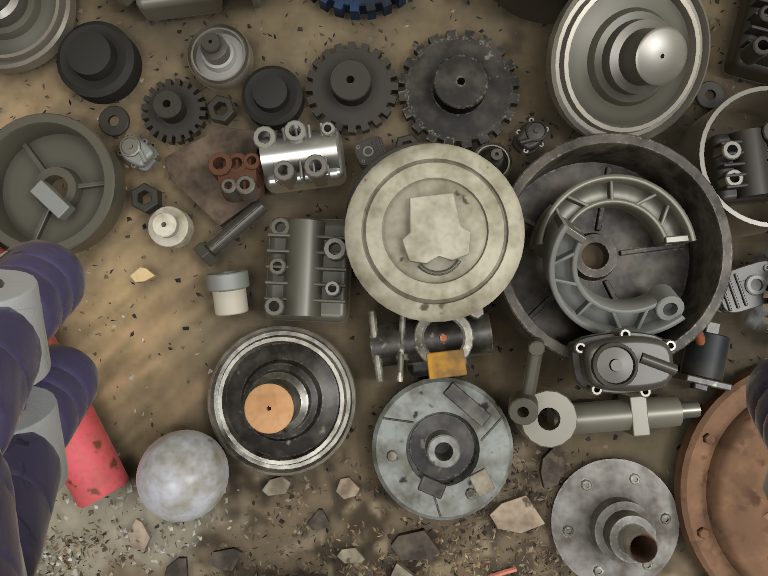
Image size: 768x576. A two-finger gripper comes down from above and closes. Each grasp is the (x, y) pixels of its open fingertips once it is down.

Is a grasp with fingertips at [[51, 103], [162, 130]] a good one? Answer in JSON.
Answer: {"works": false, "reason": "slips"}

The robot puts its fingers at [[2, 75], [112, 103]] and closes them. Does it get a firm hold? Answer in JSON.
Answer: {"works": false, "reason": "finger_hits_object"}

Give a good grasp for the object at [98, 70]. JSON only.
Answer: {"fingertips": [[44, 58], [155, 82]]}

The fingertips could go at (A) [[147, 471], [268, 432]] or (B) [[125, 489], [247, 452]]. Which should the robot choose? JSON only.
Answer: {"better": "B", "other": "blocked"}

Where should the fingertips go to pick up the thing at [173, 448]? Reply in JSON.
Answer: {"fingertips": [[154, 423], [220, 521]]}

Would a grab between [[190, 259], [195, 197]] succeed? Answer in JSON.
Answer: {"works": false, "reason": "slips"}

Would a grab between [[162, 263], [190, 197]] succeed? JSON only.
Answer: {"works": true}

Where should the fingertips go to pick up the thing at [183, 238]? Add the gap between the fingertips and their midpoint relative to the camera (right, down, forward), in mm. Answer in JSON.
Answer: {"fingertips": [[158, 260], [186, 197]], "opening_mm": 52, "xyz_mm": [-159, -44, 471]}

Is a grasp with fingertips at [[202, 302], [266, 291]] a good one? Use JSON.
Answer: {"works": true}

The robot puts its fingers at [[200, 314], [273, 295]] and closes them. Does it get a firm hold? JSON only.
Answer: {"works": true}

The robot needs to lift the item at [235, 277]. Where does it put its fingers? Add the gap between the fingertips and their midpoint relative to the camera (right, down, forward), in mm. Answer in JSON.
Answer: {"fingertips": [[199, 299], [267, 291]], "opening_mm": 50, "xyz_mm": [-112, 6, 465]}

